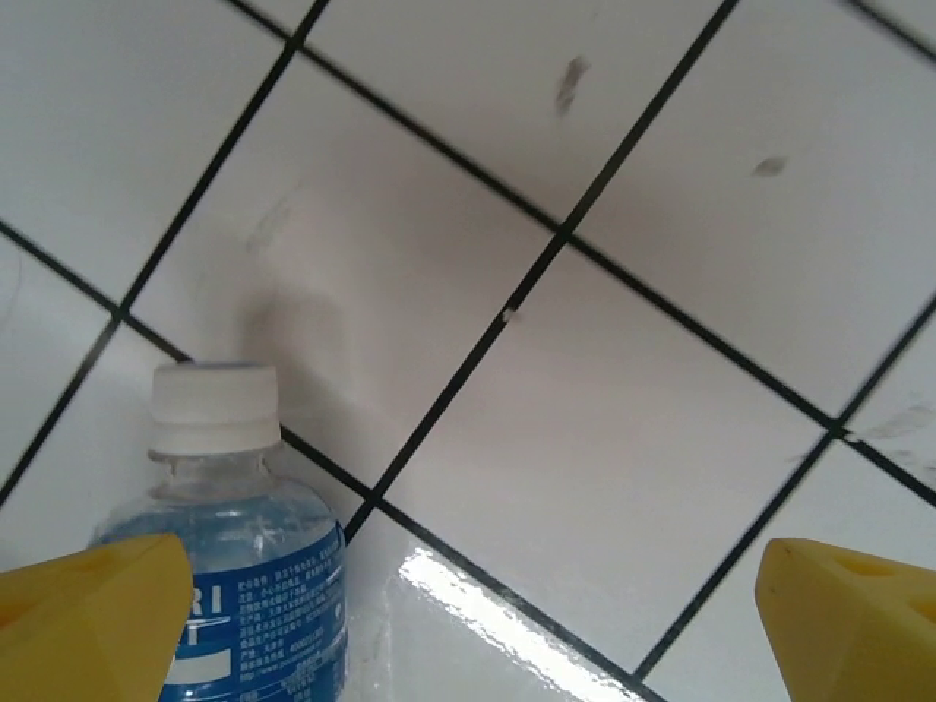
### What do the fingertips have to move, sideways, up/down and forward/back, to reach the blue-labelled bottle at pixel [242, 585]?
5.0 centimetres left, 2.8 centimetres down, 2.1 centimetres forward.

